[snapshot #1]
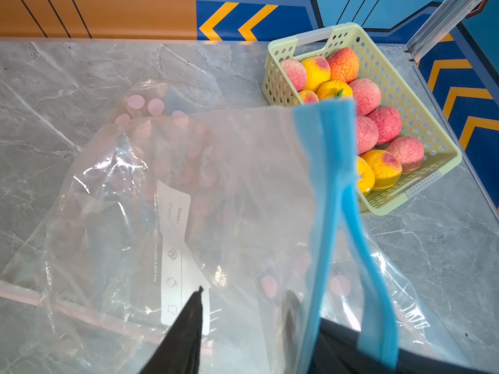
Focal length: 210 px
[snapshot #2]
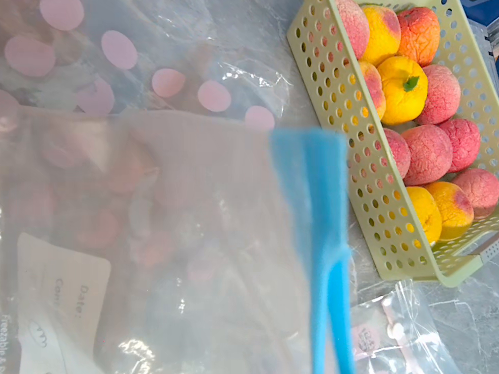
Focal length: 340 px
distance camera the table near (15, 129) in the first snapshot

Roughly 29 cm from the viewpoint.

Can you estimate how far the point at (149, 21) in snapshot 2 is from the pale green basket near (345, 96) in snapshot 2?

The distance is about 18 cm.

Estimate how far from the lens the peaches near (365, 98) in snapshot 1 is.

Estimated at 38 cm.

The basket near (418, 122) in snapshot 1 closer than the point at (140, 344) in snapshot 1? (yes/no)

no

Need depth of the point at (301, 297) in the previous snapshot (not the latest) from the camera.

Approximately 29 cm.

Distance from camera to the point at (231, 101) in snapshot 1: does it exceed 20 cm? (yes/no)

yes

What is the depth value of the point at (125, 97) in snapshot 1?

Approximately 34 cm.

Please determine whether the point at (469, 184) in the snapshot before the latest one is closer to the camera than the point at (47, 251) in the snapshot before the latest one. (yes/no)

no

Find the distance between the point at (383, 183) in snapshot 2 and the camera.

Close to 30 cm.

